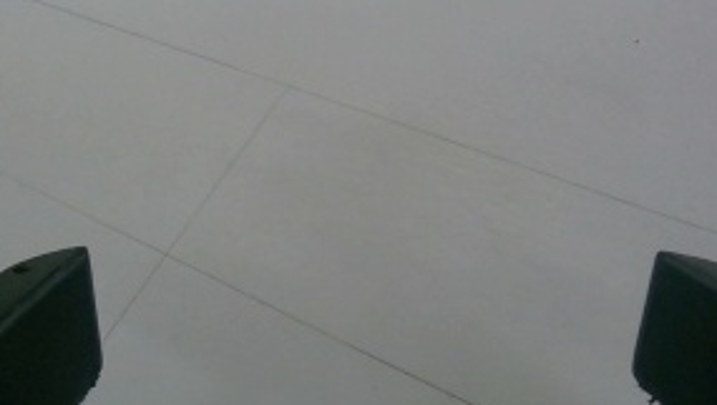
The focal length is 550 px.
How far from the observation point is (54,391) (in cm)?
7.2

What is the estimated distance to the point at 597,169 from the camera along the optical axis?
0.216 metres

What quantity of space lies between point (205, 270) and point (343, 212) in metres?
0.056

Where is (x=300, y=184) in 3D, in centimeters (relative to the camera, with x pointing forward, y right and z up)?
(21.6, -2.3, 0.7)

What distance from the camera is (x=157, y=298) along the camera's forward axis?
190mm

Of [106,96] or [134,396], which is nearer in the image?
[134,396]

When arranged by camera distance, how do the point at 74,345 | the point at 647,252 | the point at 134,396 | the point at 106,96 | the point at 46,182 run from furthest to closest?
the point at 106,96 > the point at 46,182 > the point at 647,252 > the point at 134,396 > the point at 74,345

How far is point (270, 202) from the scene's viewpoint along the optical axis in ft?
0.694

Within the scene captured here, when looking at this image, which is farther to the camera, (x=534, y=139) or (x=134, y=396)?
(x=534, y=139)

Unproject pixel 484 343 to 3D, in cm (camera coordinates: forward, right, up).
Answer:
(18.0, 4.1, -4.6)

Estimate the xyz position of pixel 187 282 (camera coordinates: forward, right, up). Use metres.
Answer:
(0.194, -0.062, -0.029)

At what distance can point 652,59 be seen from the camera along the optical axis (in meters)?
0.246

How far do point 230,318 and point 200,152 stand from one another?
76 millimetres

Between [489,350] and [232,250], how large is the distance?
97mm

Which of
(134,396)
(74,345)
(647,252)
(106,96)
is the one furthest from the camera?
(106,96)

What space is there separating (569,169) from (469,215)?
0.144ft

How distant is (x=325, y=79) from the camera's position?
24.6 centimetres

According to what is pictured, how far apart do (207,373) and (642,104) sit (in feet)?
0.652

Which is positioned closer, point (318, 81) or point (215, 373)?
point (215, 373)

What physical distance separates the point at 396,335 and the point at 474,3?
0.168 m

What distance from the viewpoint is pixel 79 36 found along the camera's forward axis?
26.7 centimetres

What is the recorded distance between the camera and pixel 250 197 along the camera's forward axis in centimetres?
21.3

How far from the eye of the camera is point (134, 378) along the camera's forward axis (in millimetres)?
175
